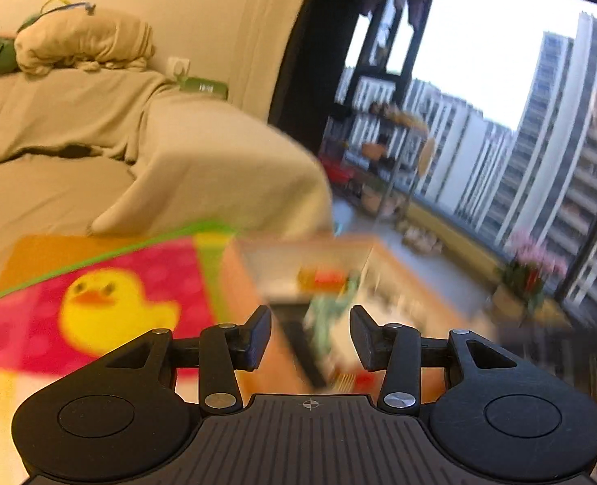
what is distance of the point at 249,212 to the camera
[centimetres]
Around 44.0 centimetres
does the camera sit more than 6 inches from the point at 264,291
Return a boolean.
True
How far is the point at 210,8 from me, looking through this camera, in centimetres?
Around 90.1 centimetres
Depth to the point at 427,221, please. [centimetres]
Around 236.2 centimetres
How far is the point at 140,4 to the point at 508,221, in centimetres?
Around 271.2 centimetres
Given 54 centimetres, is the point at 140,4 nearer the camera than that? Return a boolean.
False
